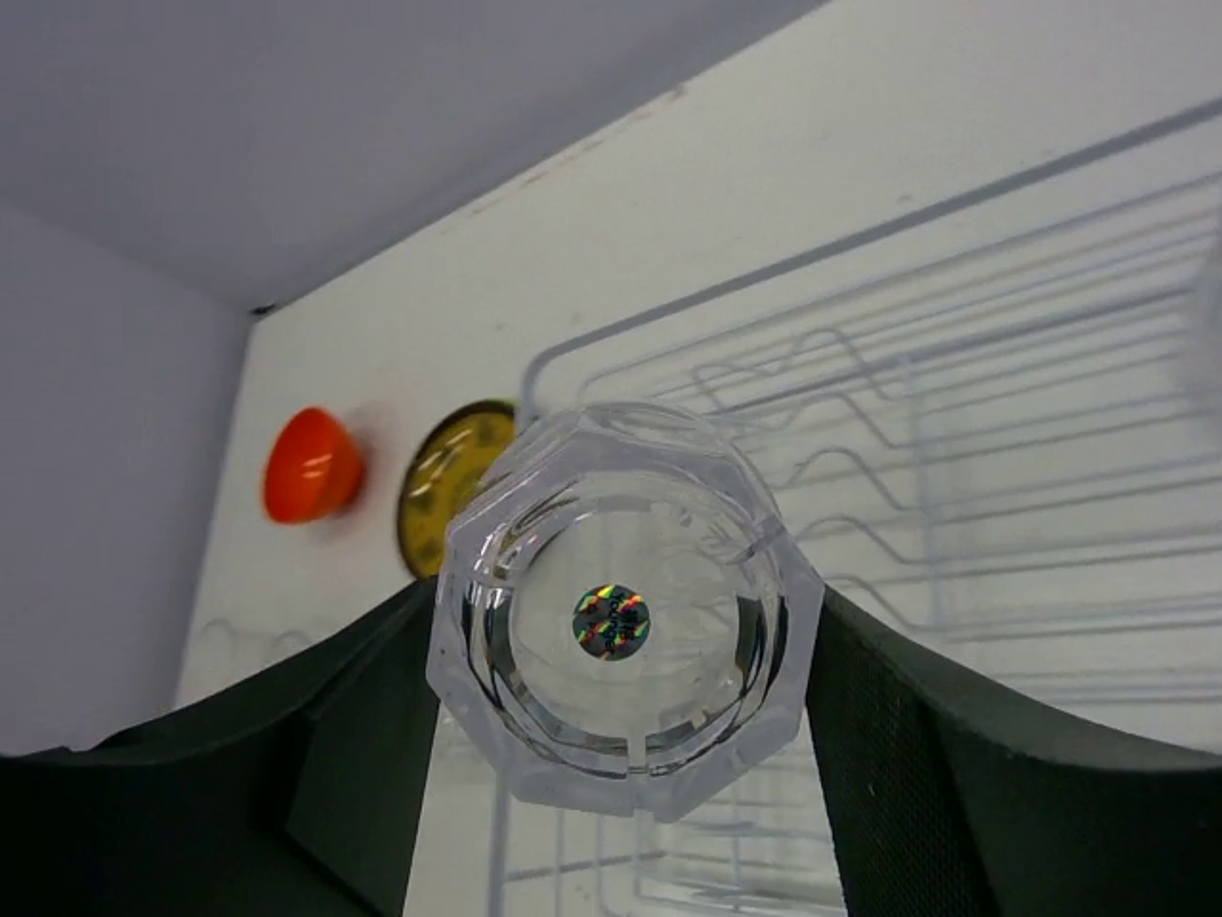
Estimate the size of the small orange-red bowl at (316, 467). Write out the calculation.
Real size ≈ 10.7 cm
Edge pixels: (314, 407), (314, 520)
Apparent size = 520 − 407 = 113 px
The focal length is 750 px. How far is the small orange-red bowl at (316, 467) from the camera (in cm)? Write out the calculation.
Depth = focal length × real size / apparent size = 750 × 10.7 / 113 = 71.0 cm
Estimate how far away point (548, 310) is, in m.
0.615
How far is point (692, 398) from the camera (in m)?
0.499
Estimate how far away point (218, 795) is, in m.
0.053
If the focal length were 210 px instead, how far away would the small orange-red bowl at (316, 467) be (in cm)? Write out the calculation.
Depth = focal length × real size / apparent size = 210 × 10.7 / 113 = 19.9 cm
